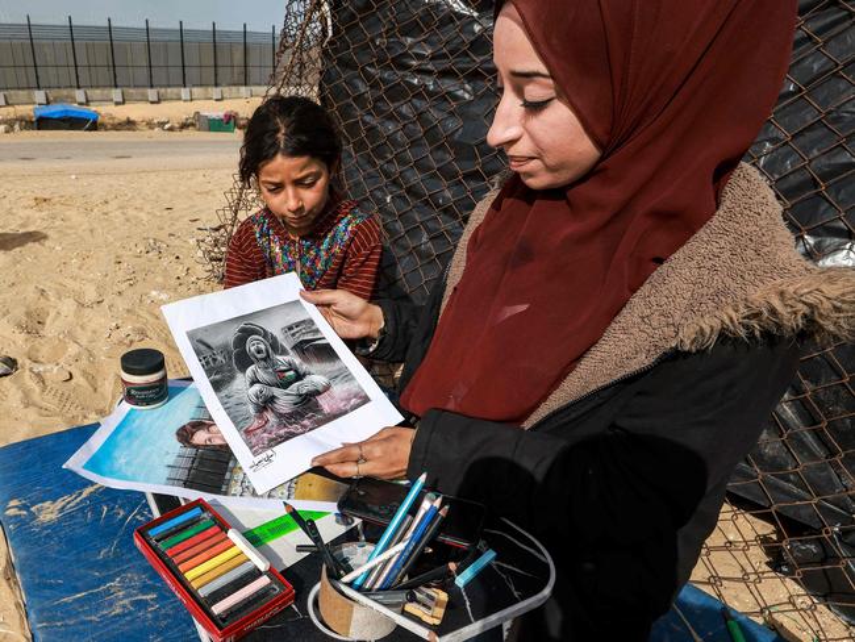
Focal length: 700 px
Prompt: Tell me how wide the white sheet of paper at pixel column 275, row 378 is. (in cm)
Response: I'd put it at 19.7cm.

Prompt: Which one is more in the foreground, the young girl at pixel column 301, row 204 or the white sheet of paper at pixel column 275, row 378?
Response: The white sheet of paper, by the look of it.

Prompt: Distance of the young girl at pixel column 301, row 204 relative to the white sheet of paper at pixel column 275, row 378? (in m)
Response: ~0.385m

